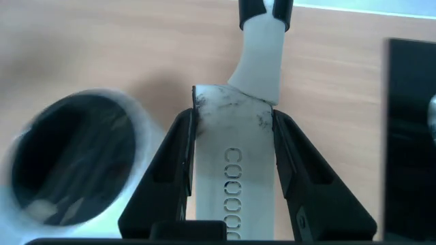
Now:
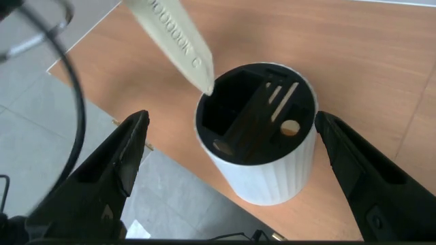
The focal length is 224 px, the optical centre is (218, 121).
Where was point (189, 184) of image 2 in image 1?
hidden
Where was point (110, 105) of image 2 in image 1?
out of view
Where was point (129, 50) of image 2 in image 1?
out of view
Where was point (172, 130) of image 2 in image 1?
hidden
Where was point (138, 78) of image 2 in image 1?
out of view
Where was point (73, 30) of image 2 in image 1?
out of view
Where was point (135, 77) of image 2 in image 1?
out of view
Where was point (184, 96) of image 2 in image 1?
hidden
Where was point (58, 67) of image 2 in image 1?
out of view
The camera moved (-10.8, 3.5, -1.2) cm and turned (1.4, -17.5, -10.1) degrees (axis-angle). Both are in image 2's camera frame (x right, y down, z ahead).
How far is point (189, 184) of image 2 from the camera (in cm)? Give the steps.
In image 1: hidden, so can't triangulate
Estimated depth ≈ 139.4 cm
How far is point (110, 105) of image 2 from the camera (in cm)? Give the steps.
In image 1: out of view, so can't triangulate
Estimated depth ≈ 71.4 cm
